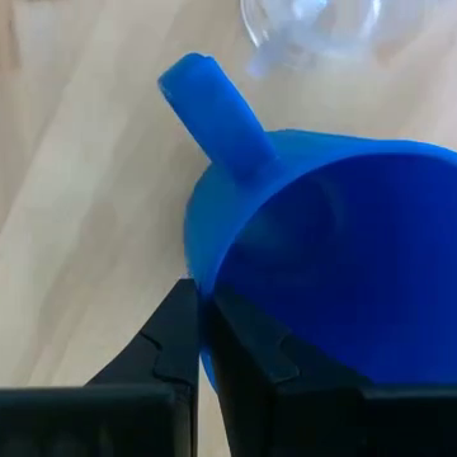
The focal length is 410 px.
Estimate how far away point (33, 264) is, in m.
0.189
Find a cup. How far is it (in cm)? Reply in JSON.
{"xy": [364, 234], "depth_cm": 15.2}
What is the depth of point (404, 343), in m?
0.134
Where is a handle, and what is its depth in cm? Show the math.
Location: (197, 89)
Edges: (178, 62), (255, 169)
Apparent size = sqrt((255 - 178)^2 + (169 - 62)^2) = 132 px
Actual size: about 3.2 cm
Distance = focal length * actual size / apparent size = 410 * 3.2 / 132 = 9.9 cm
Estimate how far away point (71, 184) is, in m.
0.187
